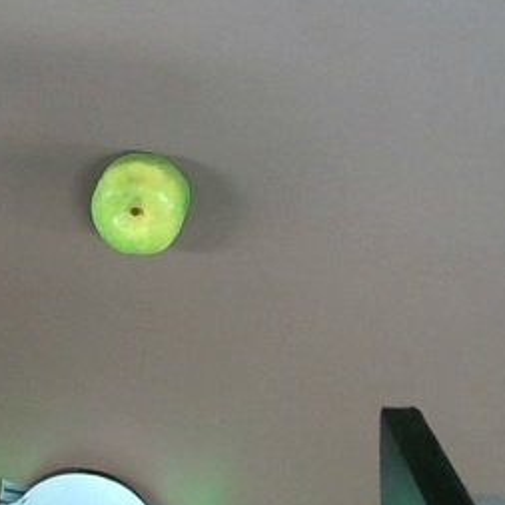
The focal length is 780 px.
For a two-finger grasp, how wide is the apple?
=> 3.0 inches
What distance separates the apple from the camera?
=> 23.7 inches
